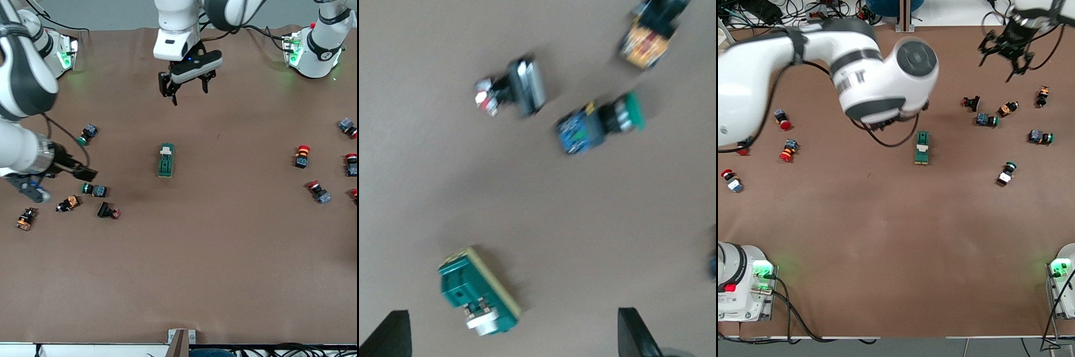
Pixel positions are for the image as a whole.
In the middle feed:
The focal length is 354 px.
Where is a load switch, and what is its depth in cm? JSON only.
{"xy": [477, 292], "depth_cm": 41.7}
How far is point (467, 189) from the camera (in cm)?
40.4
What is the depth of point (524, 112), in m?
0.325
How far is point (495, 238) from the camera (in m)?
0.430
